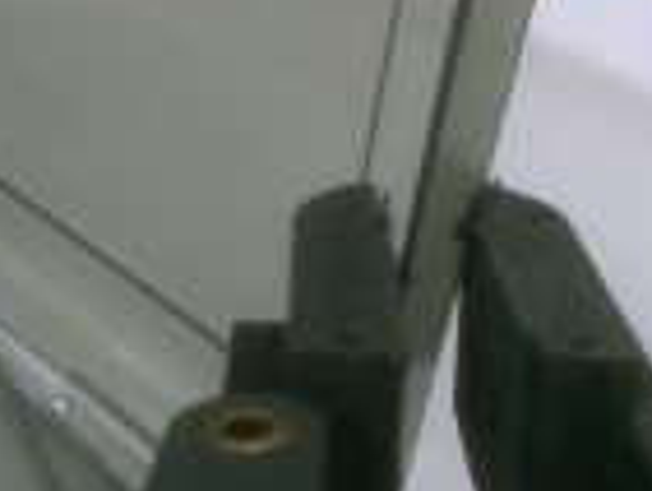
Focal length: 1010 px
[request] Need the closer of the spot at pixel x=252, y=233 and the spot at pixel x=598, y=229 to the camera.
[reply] the spot at pixel x=252, y=233
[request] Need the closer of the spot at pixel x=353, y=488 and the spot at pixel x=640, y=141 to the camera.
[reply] the spot at pixel x=353, y=488
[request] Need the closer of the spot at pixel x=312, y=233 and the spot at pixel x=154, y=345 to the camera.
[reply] the spot at pixel x=312, y=233
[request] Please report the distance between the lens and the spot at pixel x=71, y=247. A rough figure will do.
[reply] 0.14 m
